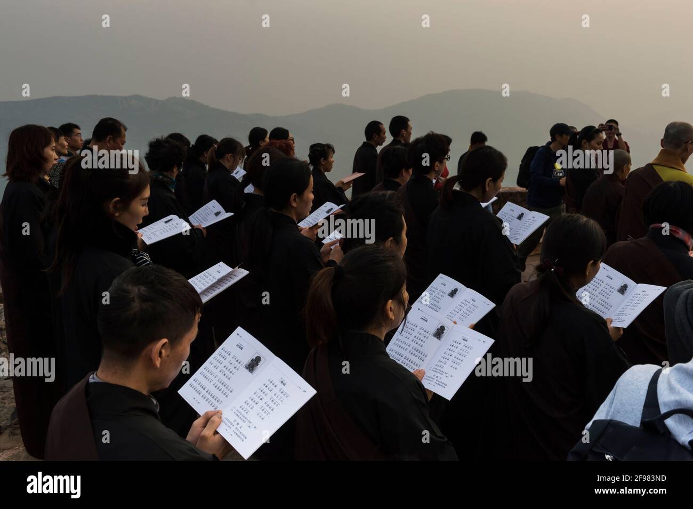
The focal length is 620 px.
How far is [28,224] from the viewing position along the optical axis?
3.07 metres

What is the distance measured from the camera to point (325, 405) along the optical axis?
1.56 metres

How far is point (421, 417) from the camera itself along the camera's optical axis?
152 centimetres

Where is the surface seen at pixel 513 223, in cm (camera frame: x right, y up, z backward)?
(95, 18, -351)

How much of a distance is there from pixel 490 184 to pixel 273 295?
119 cm

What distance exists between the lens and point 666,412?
1.06 metres

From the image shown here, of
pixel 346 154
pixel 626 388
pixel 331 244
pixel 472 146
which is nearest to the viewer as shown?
pixel 626 388

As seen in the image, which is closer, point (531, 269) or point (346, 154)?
point (531, 269)

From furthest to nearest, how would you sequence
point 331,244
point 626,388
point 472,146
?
1. point 472,146
2. point 331,244
3. point 626,388

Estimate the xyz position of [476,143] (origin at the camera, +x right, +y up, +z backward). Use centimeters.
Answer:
(141, 120, -664)

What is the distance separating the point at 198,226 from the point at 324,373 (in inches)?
95.4

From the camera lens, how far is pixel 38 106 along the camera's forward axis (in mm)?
8727

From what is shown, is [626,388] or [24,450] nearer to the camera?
[626,388]

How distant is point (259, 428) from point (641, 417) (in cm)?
85

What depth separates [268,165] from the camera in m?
3.04

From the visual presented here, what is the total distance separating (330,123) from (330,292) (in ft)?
27.7

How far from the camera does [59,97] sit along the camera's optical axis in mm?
8438

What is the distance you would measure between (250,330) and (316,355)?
5.37 ft

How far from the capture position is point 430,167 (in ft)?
12.6

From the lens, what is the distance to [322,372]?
1.61 metres

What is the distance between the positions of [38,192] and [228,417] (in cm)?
214

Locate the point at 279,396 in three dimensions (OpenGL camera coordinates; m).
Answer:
(-0.17, -0.35, -1.53)

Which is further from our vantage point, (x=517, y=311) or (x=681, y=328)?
(x=517, y=311)
